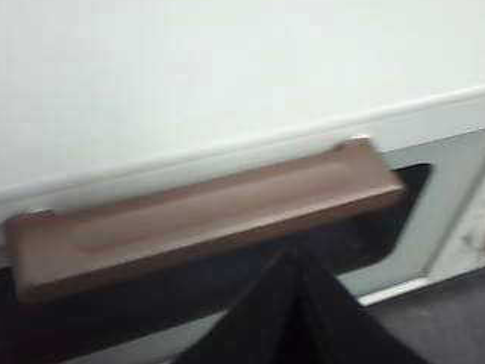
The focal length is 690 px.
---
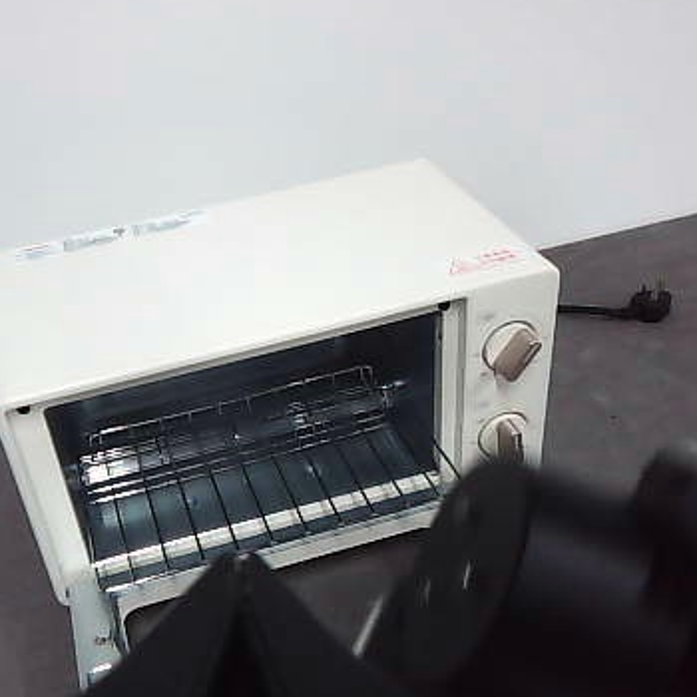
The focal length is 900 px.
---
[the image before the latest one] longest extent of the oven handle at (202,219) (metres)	0.13
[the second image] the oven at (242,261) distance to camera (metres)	0.62
